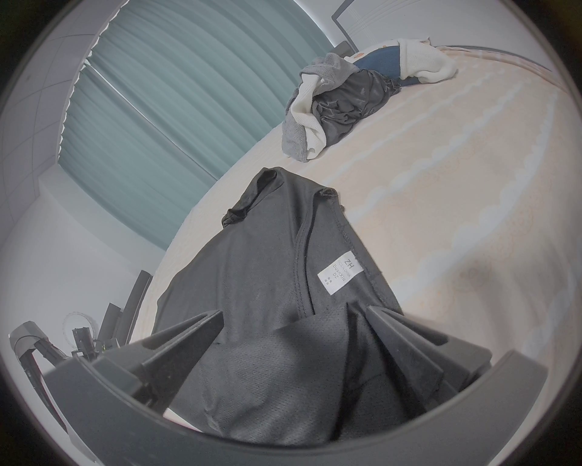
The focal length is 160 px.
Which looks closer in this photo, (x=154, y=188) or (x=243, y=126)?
(x=243, y=126)

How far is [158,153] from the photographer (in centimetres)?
122.9

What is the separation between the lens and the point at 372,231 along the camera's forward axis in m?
0.116

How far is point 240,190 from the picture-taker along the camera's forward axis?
0.456 meters

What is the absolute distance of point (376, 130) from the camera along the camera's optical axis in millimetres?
192

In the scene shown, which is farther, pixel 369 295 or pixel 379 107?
pixel 379 107

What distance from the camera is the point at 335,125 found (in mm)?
227

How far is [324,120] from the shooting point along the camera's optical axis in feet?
0.751

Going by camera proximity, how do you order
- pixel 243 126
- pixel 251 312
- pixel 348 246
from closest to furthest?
1. pixel 348 246
2. pixel 251 312
3. pixel 243 126

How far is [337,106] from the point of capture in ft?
0.684

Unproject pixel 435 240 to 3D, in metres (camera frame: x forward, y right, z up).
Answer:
(0.079, 0.094, -0.005)

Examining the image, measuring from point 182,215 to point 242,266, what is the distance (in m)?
2.080

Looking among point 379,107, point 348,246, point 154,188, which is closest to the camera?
point 348,246

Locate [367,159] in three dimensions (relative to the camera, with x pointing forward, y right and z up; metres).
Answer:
(0.168, 0.092, 0.088)

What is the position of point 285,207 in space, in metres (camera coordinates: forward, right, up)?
(0.217, -0.008, 0.036)

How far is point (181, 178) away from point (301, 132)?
5.840 feet

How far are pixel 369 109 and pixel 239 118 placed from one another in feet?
4.577

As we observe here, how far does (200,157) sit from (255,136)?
60.0 centimetres

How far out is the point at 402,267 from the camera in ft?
0.283

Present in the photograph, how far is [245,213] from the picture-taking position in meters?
0.284

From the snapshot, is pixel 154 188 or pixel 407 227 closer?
pixel 407 227

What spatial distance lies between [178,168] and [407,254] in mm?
1958

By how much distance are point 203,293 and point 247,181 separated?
1.136 ft
